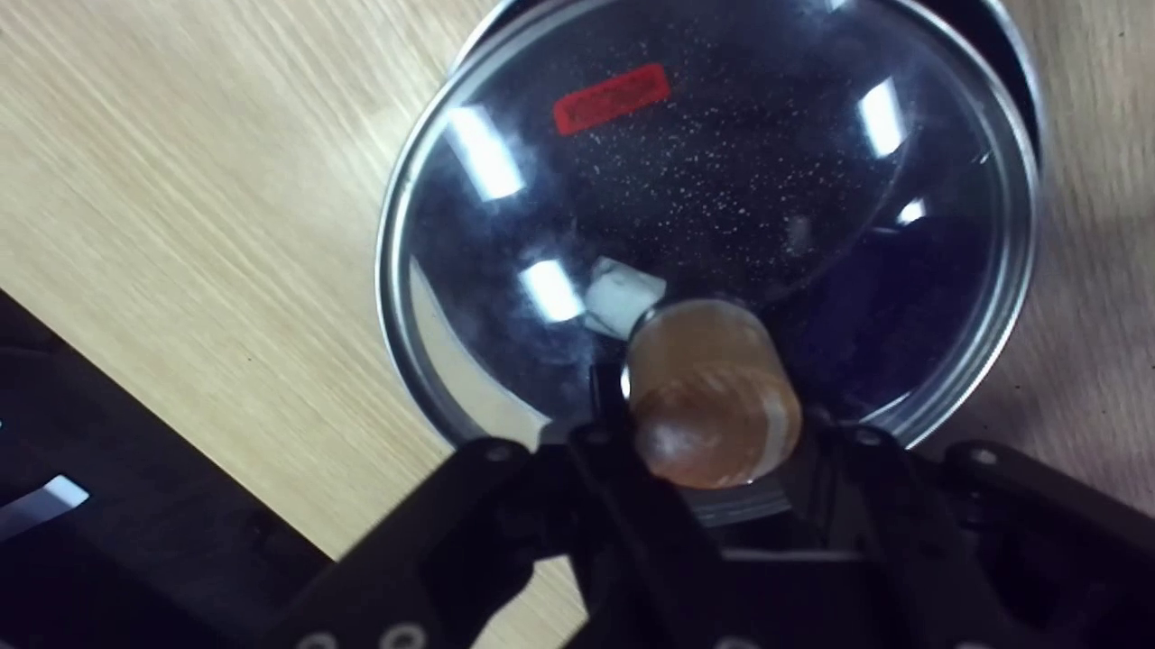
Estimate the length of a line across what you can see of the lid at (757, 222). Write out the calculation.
Real span ≈ 16.8 cm
Endpoints: (384, 222), (1030, 222)
Apparent span = 1030 - 384 = 646 px
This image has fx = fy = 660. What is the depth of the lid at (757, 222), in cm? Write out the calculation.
Distance = focal length × real span / apparent span = 660 × 16.8 / 646 = 17.2 cm
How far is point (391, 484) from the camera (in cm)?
38.3
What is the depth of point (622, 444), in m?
0.124
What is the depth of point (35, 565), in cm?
171.6
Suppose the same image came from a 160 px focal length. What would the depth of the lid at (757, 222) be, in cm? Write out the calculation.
Distance = focal length × real span / apparent span = 160 × 16.8 / 646 = 4.2 cm
